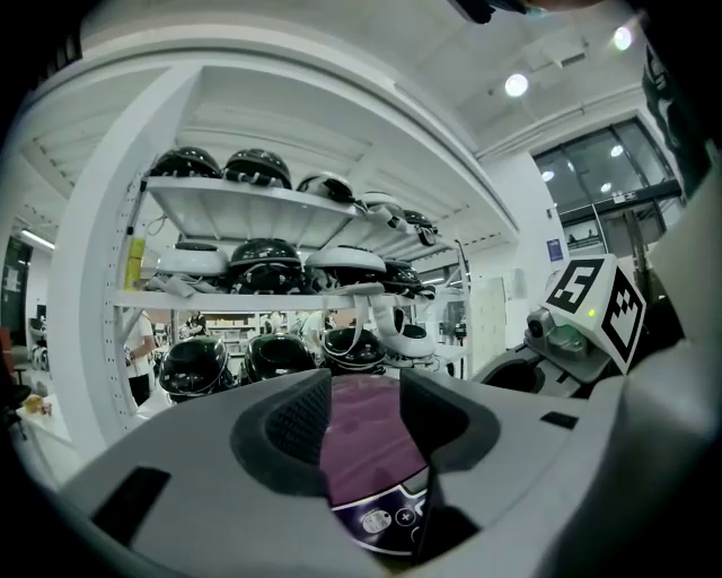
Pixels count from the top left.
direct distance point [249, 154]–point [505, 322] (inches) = 180.8
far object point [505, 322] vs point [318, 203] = point [505, 322]
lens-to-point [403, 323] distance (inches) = 30.5
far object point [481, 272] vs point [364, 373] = point [481, 272]
